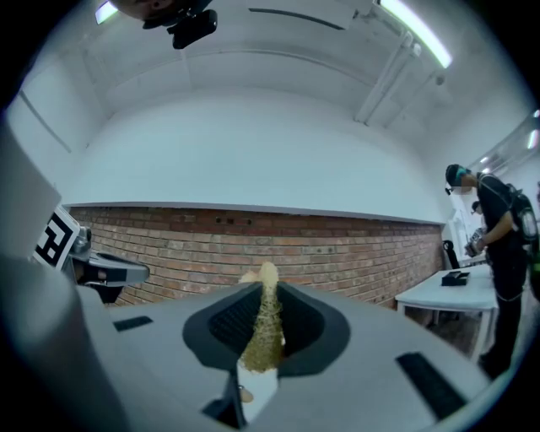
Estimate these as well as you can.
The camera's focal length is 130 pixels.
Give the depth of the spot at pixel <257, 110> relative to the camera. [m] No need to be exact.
about 0.99 m
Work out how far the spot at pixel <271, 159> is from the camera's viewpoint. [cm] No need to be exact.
about 79 cm
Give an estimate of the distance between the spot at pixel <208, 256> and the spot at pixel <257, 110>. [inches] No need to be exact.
about 51 in
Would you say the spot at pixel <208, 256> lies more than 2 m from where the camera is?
no
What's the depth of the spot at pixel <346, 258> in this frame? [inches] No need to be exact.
about 31 in
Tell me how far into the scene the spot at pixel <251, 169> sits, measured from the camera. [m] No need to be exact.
about 0.75 m
